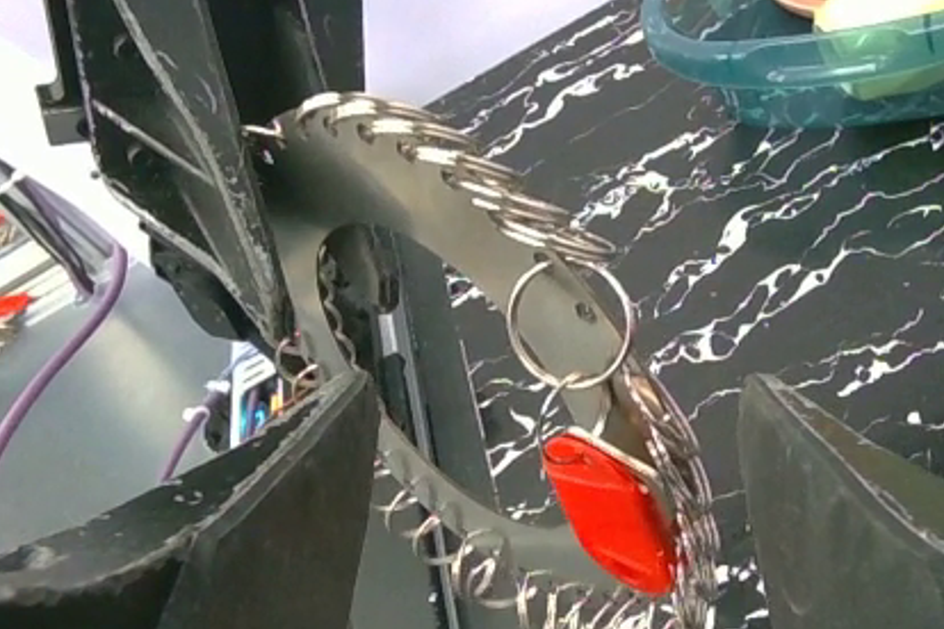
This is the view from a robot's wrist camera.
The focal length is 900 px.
Q: How far is the small red key tag seen at (619, 525) from where the fingertips are?
A: about 36 millimeters
